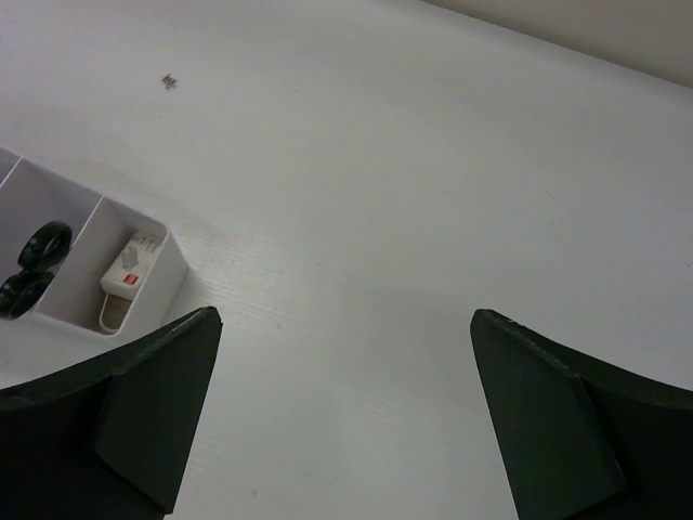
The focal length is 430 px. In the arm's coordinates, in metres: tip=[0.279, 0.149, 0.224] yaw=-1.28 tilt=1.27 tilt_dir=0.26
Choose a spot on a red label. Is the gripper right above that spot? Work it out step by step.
Red label: pixel (130, 278)
Where the gripper would land: (319, 393)
Gap right in the picture: about -0.146 m
Gap up in the picture: about 0.073 m
Picture right, in the arm's axes = (cos(yaw), sin(yaw)) = (cos(-1.28), sin(-1.28)) = (0.287, -0.958)
Picture up, in the arm's axes = (-sin(yaw), cos(yaw)) = (0.958, 0.287)
Move = gap right * picture right + gap up * picture up = -0.146 * (0.287, -0.958) + 0.073 * (0.958, 0.287) = (0.028, 0.161) m
New position = tip + move = (0.279, 0.149) + (0.028, 0.161) = (0.307, 0.310) m
Distance to move = sqrt(0.028^2 + 0.161^2) = 0.163 m
Lined up (within 0.02 m)? 0.163 >= 0.02, so no
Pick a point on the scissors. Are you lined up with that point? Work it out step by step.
Scissors: pixel (27, 270)
Where the gripper would land: (319, 393)
Gap right in the picture: about -0.178 m
Gap up in the picture: about 0.052 m
Picture right, in the arm's axes = (cos(yaw), sin(yaw)) = (cos(-1.28), sin(-1.28)) = (0.287, -0.958)
Picture up, in the arm's axes = (-sin(yaw), cos(yaw)) = (0.958, 0.287)
Move = gap right * picture right + gap up * picture up = -0.178 * (0.287, -0.958) + 0.052 * (0.958, 0.287) = (-0.001, 0.185) m
New position = tip + move = (0.279, 0.149) + (-0.001, 0.185) = (0.278, 0.334) m
Distance to move = sqrt((-0.001)^2 + 0.185^2) = 0.185 m
Lined up (within 0.02 m)? 0.185 >= 0.02, so no
